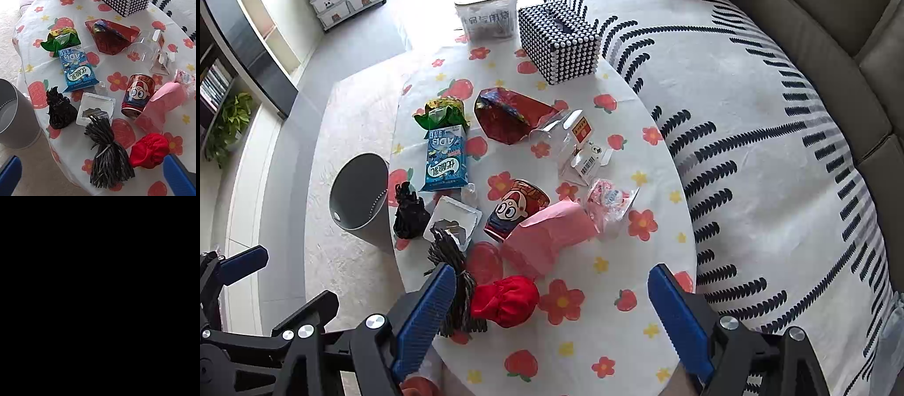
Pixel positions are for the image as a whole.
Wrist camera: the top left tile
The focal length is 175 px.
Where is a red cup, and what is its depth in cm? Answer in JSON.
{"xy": [138, 95], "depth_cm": 36.2}
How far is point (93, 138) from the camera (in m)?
0.357
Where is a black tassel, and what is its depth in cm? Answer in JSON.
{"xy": [108, 158], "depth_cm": 34.6}
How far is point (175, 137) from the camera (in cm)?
39.4
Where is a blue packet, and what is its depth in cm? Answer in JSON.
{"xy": [77, 71], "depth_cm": 40.7}
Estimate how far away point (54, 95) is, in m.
0.370
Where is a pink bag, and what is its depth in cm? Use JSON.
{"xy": [159, 104], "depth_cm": 36.0}
